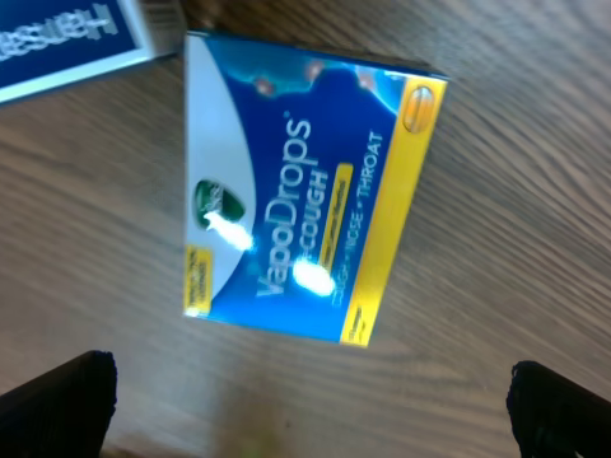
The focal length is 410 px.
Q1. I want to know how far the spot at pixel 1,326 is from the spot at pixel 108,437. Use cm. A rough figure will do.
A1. approximately 10 centimetres

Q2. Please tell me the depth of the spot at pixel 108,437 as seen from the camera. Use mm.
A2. approximately 271 millimetres

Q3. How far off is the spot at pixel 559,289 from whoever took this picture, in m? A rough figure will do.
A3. approximately 0.18 metres

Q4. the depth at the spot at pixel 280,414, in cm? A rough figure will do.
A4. approximately 24 centimetres

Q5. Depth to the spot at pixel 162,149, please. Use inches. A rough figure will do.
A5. approximately 7 inches

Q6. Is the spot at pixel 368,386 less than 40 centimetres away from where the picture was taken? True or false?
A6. true

